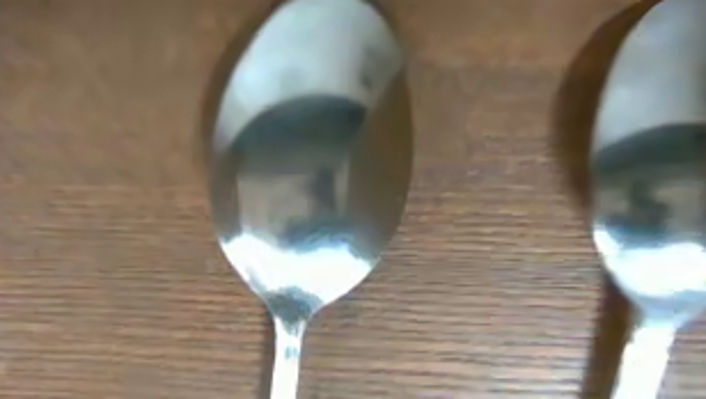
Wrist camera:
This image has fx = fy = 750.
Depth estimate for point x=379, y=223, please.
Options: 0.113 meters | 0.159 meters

0.159 meters

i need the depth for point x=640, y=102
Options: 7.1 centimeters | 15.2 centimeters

15.2 centimeters

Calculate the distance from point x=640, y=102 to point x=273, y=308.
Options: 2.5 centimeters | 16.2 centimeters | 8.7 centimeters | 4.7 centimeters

8.7 centimeters

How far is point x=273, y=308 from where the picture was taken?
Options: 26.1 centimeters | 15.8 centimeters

15.8 centimeters

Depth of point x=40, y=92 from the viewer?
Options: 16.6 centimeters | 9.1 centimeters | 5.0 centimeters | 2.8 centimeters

16.6 centimeters

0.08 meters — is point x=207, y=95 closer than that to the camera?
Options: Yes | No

No

